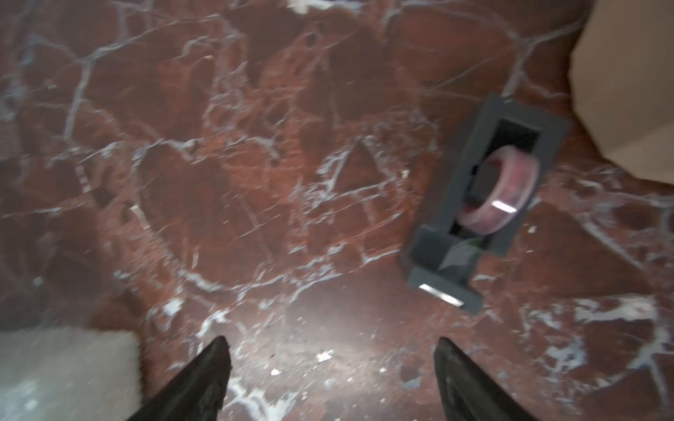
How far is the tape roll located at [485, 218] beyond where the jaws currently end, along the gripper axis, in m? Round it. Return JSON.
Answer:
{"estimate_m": 0.05}
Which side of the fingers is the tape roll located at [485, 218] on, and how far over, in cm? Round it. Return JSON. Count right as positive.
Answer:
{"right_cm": 8}
